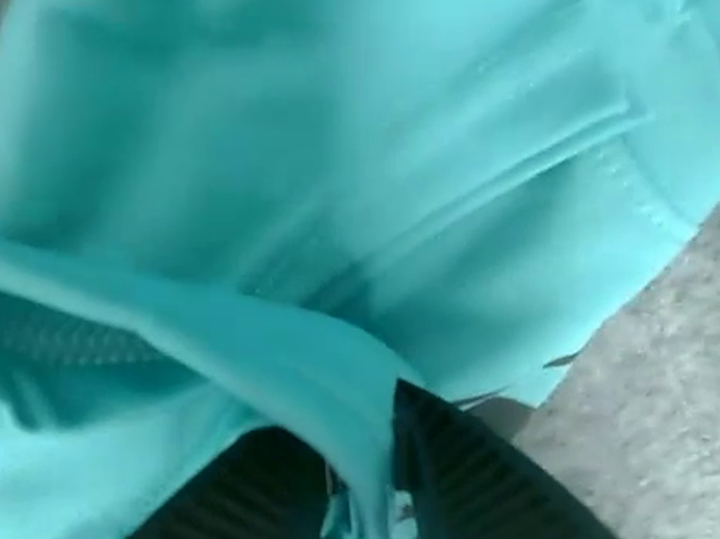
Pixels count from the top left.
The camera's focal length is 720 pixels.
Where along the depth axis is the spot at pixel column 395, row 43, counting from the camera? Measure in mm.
Approximately 123 mm.
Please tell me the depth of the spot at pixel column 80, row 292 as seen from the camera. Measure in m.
Approximately 0.112 m.
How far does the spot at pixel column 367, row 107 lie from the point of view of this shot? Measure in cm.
Approximately 12.8 cm.
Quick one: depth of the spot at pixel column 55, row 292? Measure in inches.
Approximately 4.4 in.
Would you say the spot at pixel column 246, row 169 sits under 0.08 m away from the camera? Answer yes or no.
No.
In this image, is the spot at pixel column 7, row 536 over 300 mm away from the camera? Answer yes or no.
No.
